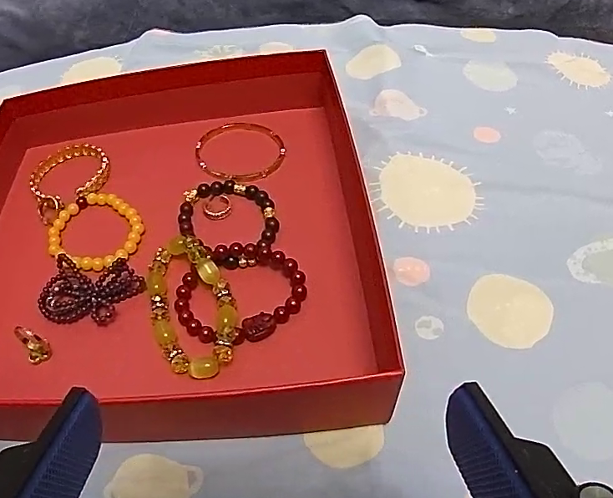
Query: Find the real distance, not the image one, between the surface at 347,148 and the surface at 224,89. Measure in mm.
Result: Approx. 119 millimetres
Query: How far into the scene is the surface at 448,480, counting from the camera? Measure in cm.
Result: Approx. 20 centimetres
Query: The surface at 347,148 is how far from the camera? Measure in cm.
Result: Approx. 28 centimetres
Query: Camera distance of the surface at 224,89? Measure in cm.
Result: Approx. 35 centimetres
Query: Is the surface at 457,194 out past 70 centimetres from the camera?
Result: No
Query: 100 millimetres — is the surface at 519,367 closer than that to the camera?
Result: No
